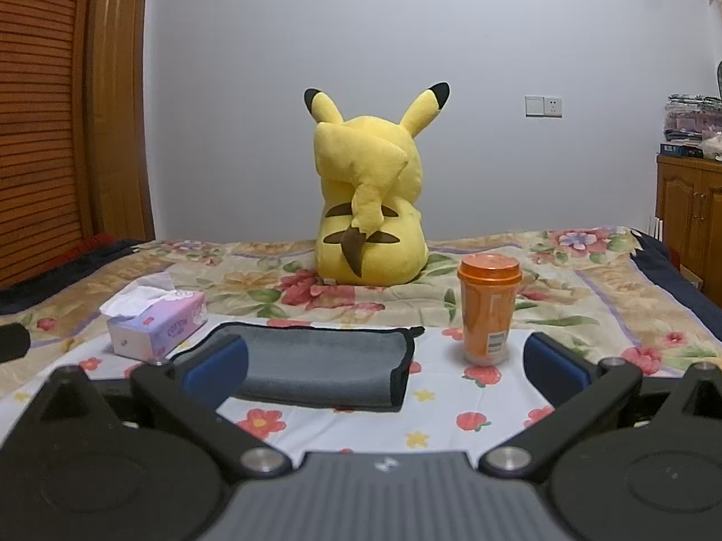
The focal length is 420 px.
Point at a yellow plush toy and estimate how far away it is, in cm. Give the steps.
Pixel: (372, 241)
Endpoints: (378, 118), (386, 285)
Size in pixels = √((386 - 378)² + (285 - 118)²) = 167 px
Actual size ≈ 35.9 cm
Depth = focal length × actual size / size in pixels = 420 × 35.9 / 167 = 90.3 cm
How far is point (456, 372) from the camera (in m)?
0.508
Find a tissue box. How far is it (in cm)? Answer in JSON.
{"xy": [148, 336], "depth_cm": 50.0}
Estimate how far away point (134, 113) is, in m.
1.803
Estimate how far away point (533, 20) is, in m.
1.627
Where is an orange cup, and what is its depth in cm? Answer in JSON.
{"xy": [491, 277], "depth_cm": 48.9}
